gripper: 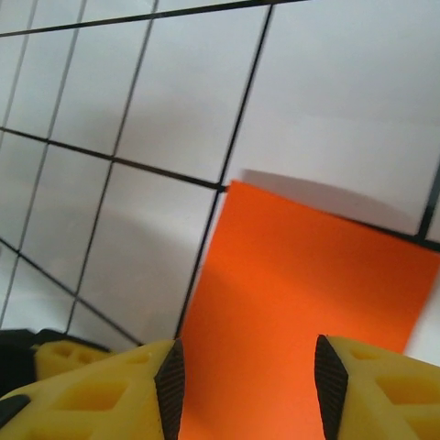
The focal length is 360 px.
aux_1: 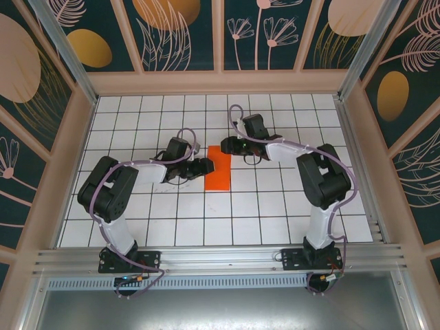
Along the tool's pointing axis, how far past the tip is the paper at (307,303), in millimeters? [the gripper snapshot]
~54 millimetres.
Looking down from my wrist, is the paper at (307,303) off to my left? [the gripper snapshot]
Nope.
